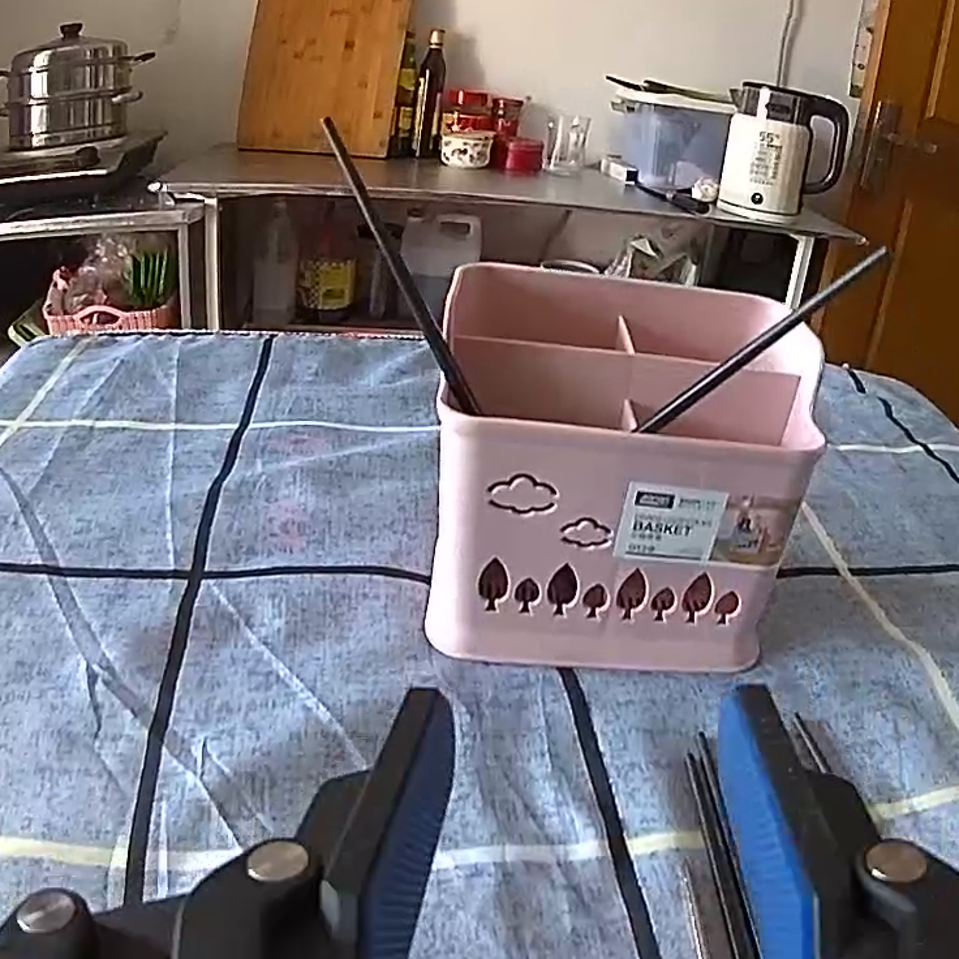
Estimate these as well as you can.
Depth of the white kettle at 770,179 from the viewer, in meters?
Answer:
1.249
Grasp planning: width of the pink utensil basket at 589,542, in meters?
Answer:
0.138
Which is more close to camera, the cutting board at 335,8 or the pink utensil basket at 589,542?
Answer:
pink utensil basket
